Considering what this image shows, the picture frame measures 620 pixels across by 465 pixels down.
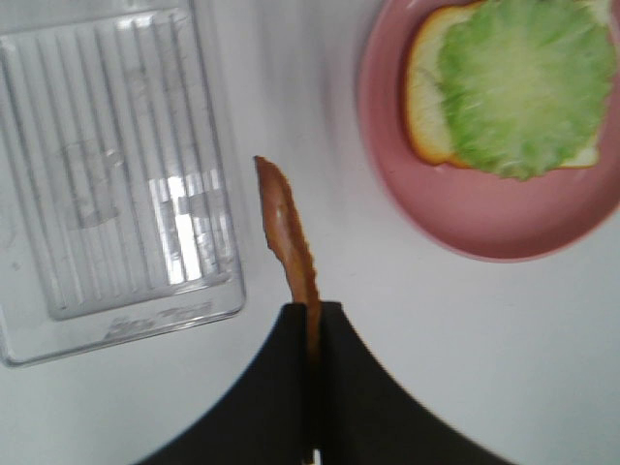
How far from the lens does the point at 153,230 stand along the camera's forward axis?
1.018 feet

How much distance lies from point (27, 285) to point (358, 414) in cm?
29.7

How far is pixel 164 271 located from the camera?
31.4cm

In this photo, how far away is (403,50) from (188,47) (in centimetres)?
13.4

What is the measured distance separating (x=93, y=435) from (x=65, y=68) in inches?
9.36

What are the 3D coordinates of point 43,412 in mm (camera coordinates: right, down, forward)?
(-173, 131, 315)

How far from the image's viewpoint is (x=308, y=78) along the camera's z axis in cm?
31.0

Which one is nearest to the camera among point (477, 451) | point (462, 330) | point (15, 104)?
point (477, 451)

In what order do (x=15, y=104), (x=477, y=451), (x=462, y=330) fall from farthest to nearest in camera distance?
(x=462, y=330) > (x=15, y=104) > (x=477, y=451)

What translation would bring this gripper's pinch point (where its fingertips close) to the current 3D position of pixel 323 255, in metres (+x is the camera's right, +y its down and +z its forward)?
(0.010, -0.001, 0.207)

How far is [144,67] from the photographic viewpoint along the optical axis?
297 mm

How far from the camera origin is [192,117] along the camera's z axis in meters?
0.304

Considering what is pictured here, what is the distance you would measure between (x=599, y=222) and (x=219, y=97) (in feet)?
0.851

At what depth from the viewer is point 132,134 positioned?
301 millimetres

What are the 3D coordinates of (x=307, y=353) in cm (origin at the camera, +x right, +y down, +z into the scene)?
(0.0, 3.0, 10.1)

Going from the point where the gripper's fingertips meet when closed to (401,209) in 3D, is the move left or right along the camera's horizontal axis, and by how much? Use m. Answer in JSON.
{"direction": "right", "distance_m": 0.060}

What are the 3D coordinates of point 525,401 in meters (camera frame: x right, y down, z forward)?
(0.164, 0.144, 0.364)

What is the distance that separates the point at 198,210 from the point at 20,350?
0.143m

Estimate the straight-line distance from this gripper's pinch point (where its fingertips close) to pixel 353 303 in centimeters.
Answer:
22.0

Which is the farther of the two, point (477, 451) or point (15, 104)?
point (15, 104)

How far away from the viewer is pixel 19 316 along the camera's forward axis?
306mm

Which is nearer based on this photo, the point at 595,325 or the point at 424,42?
the point at 424,42

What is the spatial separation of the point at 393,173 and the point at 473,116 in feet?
0.194

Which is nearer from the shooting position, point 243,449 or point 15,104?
point 243,449

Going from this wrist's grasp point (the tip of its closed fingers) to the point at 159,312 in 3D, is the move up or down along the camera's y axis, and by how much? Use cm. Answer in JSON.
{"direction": "down", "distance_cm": 3.5}

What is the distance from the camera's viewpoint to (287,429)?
2.65 inches

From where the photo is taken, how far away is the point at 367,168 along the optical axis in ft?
1.063
